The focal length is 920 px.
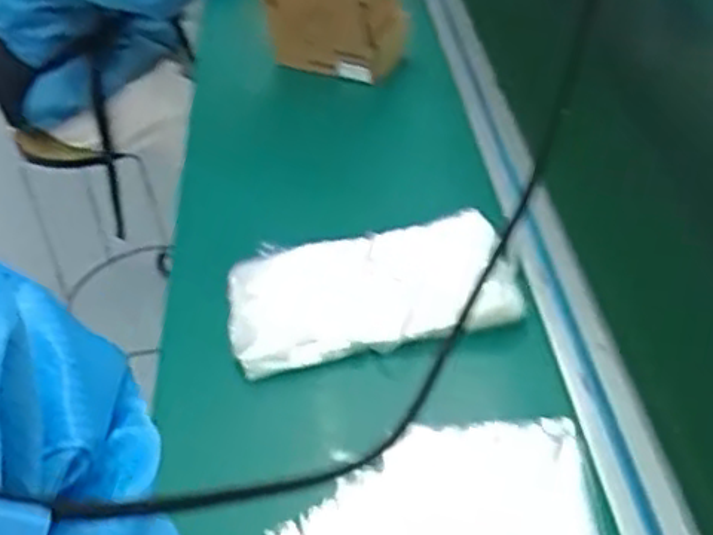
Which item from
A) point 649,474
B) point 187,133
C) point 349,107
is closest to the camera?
point 649,474

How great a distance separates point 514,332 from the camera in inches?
27.59

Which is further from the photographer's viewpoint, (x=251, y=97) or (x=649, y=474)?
(x=251, y=97)

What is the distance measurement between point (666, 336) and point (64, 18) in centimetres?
110.9

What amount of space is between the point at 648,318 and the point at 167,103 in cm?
87.9

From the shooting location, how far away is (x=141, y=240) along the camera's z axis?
1.697 meters

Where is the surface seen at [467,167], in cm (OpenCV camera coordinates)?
(13.0, -11.8, 107.9)

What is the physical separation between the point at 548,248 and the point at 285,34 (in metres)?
0.440

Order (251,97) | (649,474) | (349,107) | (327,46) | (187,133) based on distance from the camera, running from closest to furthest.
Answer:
(649,474) < (327,46) < (349,107) < (251,97) < (187,133)

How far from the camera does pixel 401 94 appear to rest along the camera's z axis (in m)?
1.086

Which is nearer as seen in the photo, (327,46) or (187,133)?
(327,46)

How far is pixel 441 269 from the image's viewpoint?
2.357 feet

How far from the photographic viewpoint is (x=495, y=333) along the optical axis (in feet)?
2.289

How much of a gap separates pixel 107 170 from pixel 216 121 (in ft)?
1.190

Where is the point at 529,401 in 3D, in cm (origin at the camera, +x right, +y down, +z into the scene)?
(12.2, 9.5, 64.9)

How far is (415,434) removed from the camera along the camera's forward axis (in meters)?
0.650

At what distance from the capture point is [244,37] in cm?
128.0

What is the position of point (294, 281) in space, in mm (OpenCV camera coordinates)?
(-49, 11, 729)

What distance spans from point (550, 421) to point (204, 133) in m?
0.924

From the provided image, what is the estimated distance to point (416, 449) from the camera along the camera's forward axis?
2.093ft

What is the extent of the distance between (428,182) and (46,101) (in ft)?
2.517

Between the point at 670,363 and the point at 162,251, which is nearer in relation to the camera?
the point at 670,363

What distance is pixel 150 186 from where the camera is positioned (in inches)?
63.51
